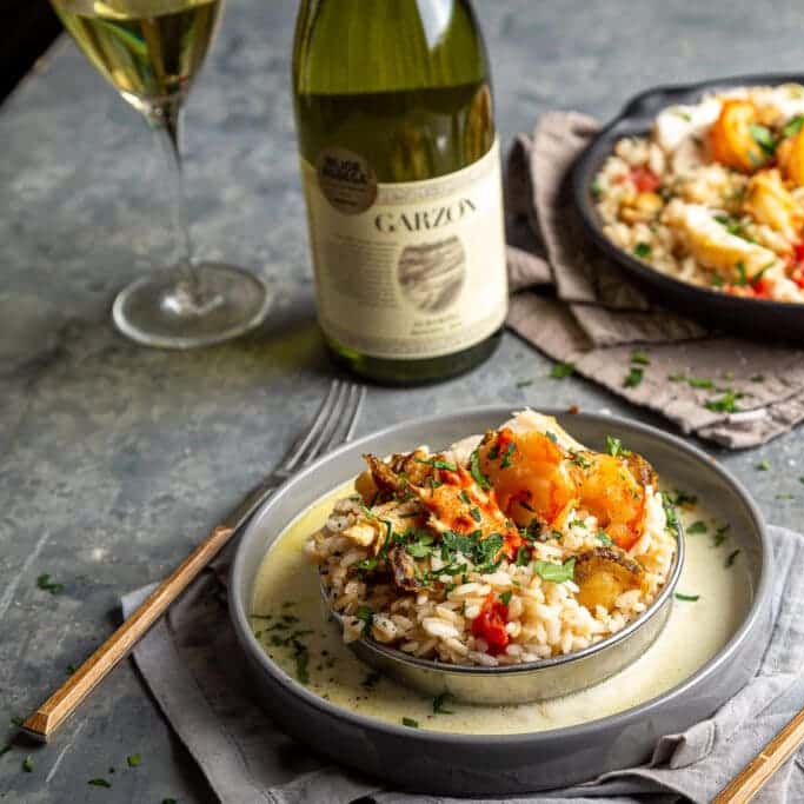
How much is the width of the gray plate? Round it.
21 centimetres.
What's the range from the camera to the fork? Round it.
98 centimetres.
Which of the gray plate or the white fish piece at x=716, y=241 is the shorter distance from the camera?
The gray plate.
